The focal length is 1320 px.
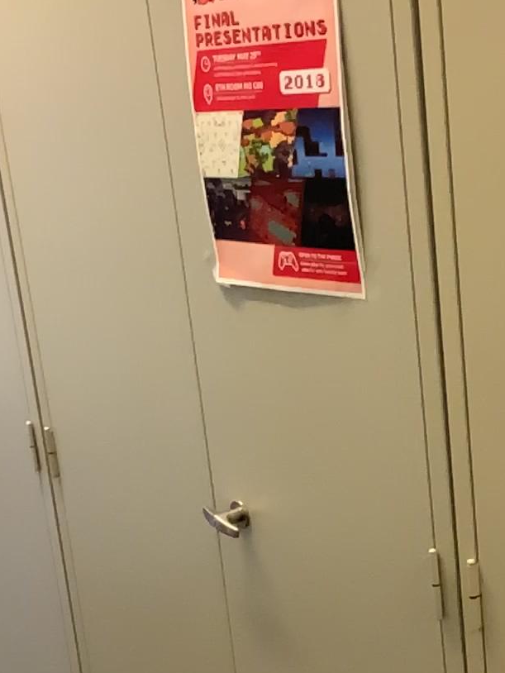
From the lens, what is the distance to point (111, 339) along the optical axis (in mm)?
2081

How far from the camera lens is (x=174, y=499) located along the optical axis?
6.69ft

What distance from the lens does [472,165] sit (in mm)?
1388

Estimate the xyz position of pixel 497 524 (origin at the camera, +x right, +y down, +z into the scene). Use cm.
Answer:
(28, 21, 148)

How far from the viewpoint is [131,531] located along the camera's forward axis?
217cm

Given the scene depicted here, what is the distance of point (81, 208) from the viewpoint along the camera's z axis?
2.07m

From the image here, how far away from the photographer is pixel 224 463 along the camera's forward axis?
191cm

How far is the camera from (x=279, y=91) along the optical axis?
161cm

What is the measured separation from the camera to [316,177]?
5.24 feet

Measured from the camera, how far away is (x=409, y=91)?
1444 millimetres
